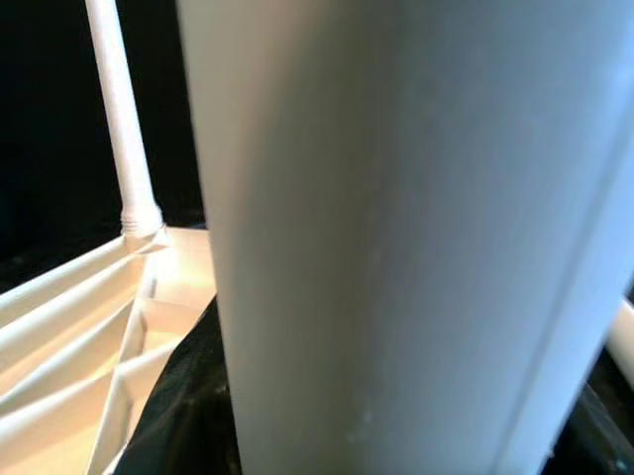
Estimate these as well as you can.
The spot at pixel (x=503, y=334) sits fifty-three millimetres from the camera.
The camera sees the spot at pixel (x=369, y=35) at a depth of forty millimetres.
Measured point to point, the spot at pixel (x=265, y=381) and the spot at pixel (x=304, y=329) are thirteen millimetres apart.
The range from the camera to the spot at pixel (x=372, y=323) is fifty-three millimetres.
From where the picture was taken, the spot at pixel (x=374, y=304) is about fifty-two millimetres away.
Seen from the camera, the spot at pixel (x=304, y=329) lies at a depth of fifty-five millimetres.
